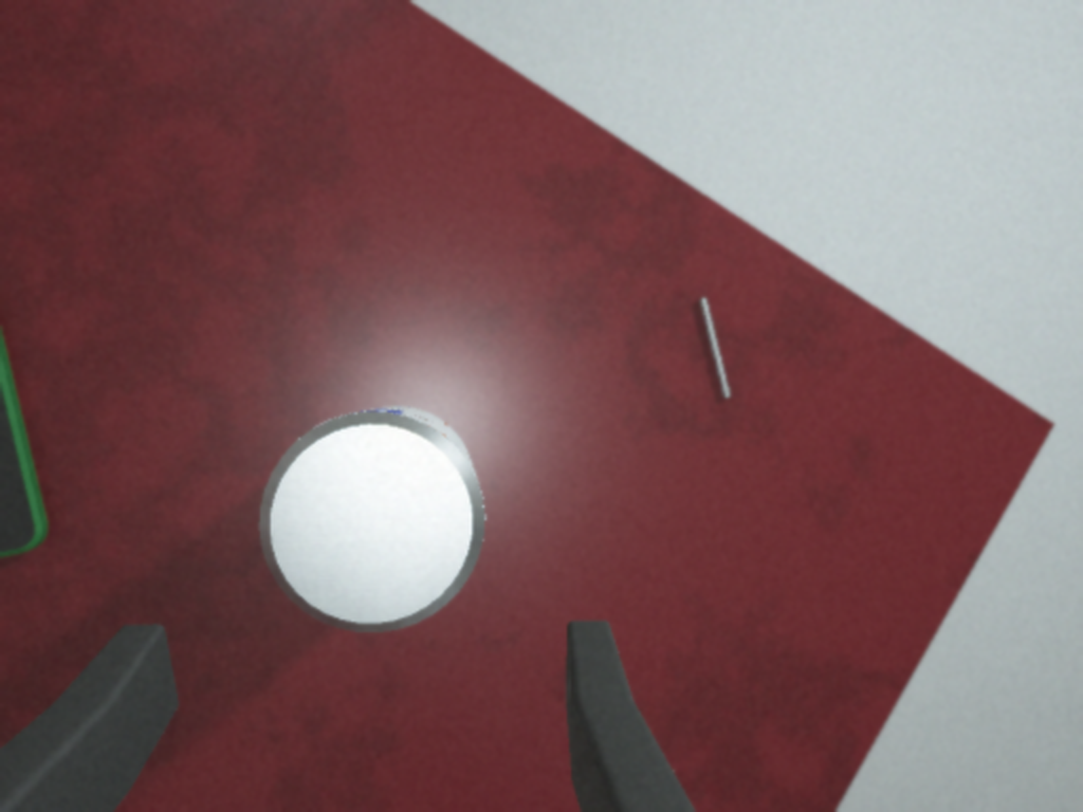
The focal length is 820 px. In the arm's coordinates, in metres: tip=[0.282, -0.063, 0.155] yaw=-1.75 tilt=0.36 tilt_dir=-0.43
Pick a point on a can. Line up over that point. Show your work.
Can: at (373, 519)
Going straight down, the gripper lands at: (396, 575)
Gap right in the image ≈ -0.007 m
Gap up in the image ≈ 0.017 m
Image right, in the arm's axes = (cos(yaw), sin(yaw)) = (cos(-1.75), sin(-1.75)) = (-0.178, -0.984)
Image up, in the arm's axes = (-sin(yaw), cos(yaw)) = (0.984, -0.178)
Move = gap right · image right + gap up · image up = -0.007 · (-0.178, -0.984) + 0.017 · (0.984, -0.178) = (0.018, 0.004) m
New position = tip + move = (0.282, -0.063) + (0.018, 0.004) = (0.300, -0.059) m
Length of the move = √(0.018² + 0.004²) = 0.018 m
Lined up to begin with (within 0.02 m)? 0.018 < 0.02, so yes
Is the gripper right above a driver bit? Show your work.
Driver bit: at (713, 347)
Going straight down, the gripper lands at: (396, 575)
Gap right in the image ≈ 0.136 m
Gap up in the image ≈ 0.074 m
Image right, in the arm's axes = (cos(yaw), sin(yaw)) = (cos(-1.75), sin(-1.75)) = (-0.178, -0.984)
Image up, in the arm's axes = (-sin(yaw), cos(yaw)) = (0.984, -0.178)
Move = gap right · image right + gap up · image up = 0.136 · (-0.178, -0.984) + 0.074 · (0.984, -0.178) = (0.049, -0.147) m
New position = tip + move = (0.282, -0.063) + (0.049, -0.147) = (0.331, -0.210) m
Length of the move = √(0.049² + (-0.147)²) = 0.155 m
Lined up (within 0.02 m)? 0.155 ≥ 0.02, so no
